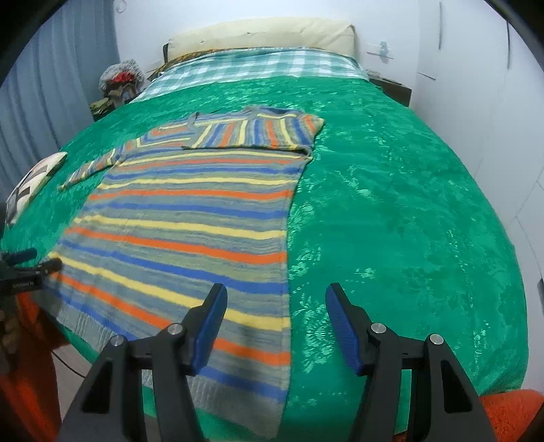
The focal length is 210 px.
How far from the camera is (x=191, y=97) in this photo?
697 millimetres

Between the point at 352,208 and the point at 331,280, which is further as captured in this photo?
the point at 352,208

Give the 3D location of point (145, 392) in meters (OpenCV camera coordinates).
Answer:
(-0.105, 0.128, 0.108)

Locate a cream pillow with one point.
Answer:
(258, 34)

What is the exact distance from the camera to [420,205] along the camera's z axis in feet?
0.712

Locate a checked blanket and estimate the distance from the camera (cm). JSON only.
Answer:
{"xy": [252, 64], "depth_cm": 110.1}

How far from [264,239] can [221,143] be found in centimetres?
23.1

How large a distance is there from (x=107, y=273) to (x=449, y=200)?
44.3 centimetres

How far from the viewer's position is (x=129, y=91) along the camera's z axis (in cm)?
152.6

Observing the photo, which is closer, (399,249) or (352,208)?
(399,249)

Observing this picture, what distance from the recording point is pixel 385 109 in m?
0.450

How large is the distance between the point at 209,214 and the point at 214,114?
37.4 cm

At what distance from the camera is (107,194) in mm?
270

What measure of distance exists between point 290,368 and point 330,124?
0.418 metres

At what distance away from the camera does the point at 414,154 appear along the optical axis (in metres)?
0.289

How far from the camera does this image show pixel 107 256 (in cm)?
19.1

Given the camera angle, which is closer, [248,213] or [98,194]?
[248,213]

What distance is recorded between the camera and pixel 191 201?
24.2 cm

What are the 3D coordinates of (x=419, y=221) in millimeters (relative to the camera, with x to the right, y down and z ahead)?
(166, -14, 201)
